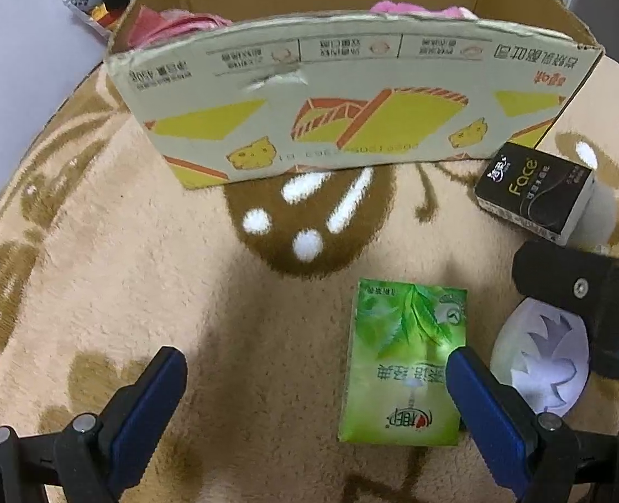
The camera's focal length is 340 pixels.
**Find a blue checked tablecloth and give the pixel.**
I can't tell, because I don't see any blue checked tablecloth.

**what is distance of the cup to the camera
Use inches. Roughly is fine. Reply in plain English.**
I can't see the cup here.

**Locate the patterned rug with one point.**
101,282

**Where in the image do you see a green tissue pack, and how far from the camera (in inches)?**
405,365, 5 inches

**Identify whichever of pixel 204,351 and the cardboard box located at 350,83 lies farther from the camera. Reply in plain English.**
When pixel 204,351 and the cardboard box located at 350,83 are compared by camera distance, the farther is pixel 204,351.

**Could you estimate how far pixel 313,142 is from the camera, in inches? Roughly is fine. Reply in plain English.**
Pixel 313,142 sits 7 inches from the camera.

